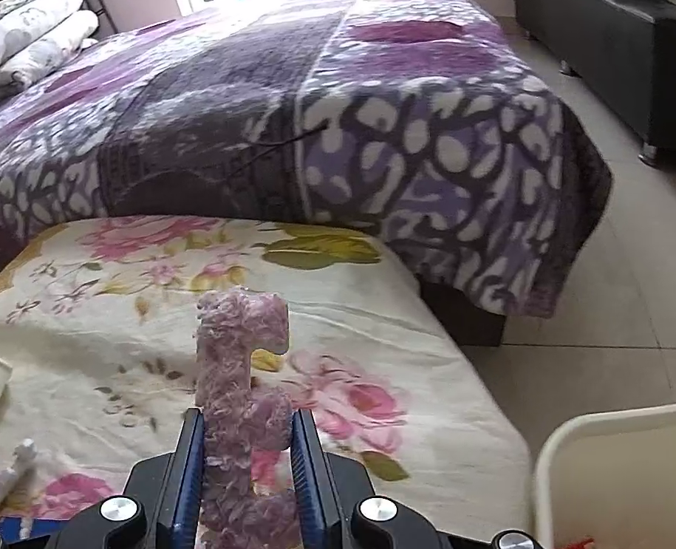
**Question:** depth from camera for the spot at (301, 108)
**Answer:** 457 mm.

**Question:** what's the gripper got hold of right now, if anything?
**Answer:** It's holding a textured pinkish-purple piece with notches along one side.

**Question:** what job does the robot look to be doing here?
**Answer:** It seems to be picking up or moving an item over a flower-patterned surface, maybe to put it in the bin nearby.

**Question:** Checking: how far is the fuzzy purple strip at (252, 496) from my camera right now?
**Answer:** 112 mm.

**Question:** What's the camera's distance to the spot at (17, 365)?
**Answer:** 341 mm.

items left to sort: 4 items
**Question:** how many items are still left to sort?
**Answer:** There are 4 items left to sort.

**Question:** Depth of the spot at (123, 144) from the viewer?
**Answer:** 498 mm.

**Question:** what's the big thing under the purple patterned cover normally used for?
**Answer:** It looks like a bed, which is used for sleeping or resting.

